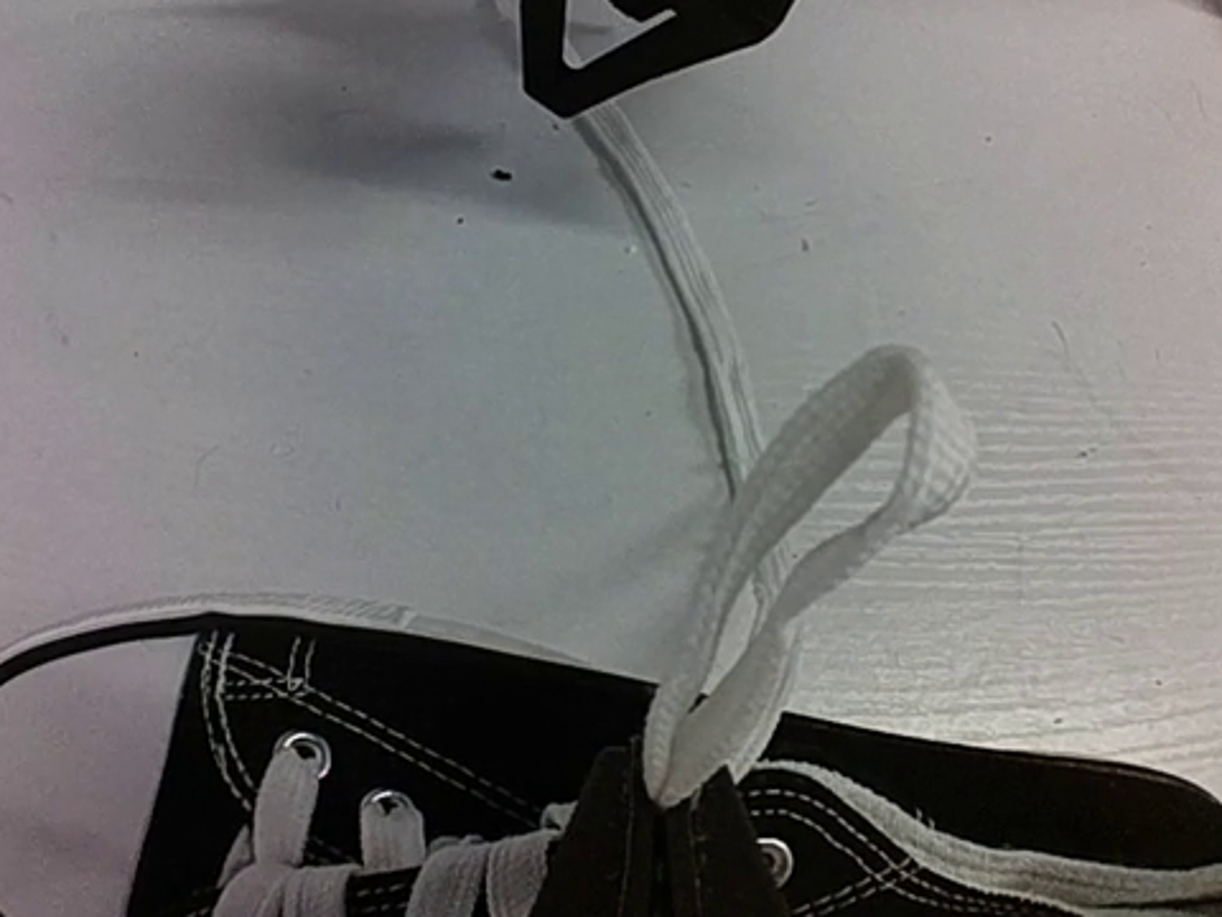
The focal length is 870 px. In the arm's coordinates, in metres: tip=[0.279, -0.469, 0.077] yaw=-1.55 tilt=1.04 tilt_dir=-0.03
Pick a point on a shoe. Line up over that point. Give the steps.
Shoe: pixel (1073, 862)
Where the gripper would land: (643, 806)
Gap right in the image ≈ 0.067 m
Gap up in the image ≈ -0.017 m
Image right, in the arm's axes = (cos(yaw), sin(yaw)) = (cos(-1.55), sin(-1.55)) = (0.021, -1.000)
Image up, in the arm's axes = (-sin(yaw), cos(yaw)) = (1.000, 0.021)
Move = gap right * image right + gap up * image up = 0.067 * (0.021, -1.000) + (-0.017) * (1.000, 0.021) = (-0.016, -0.067) m
Target = tip + move = (0.279, -0.469) + (-0.016, -0.067) = (0.263, -0.536) m
Distance to move = sqrt((-0.016)^2 + (-0.067)^2) = 0.069 m
Lined up before the move (within 0.02 m)? 0.069 >= 0.02, so no
